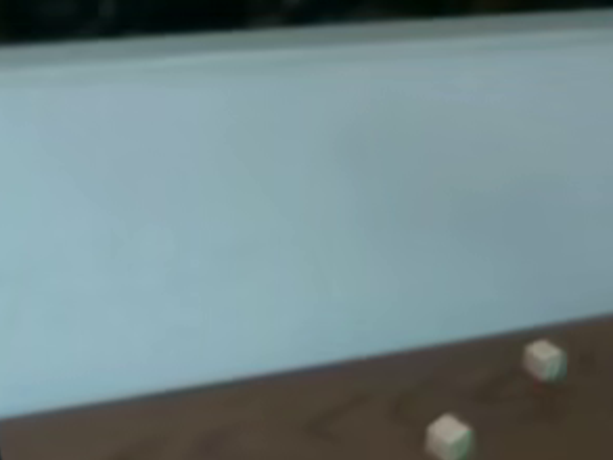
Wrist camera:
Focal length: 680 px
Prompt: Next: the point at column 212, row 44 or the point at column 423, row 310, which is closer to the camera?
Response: The point at column 212, row 44

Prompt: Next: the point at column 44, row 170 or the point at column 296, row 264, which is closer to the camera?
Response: The point at column 44, row 170

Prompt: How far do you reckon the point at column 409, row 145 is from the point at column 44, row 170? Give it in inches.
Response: 15.4in

